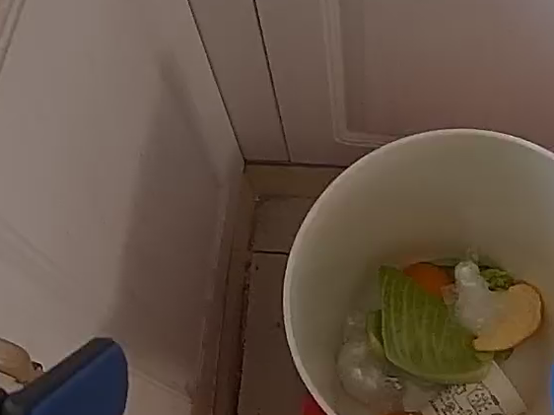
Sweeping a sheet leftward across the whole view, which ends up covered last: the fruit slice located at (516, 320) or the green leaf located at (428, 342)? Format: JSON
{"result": "the green leaf"}
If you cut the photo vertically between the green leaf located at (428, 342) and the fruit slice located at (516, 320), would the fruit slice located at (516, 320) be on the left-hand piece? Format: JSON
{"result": "no"}
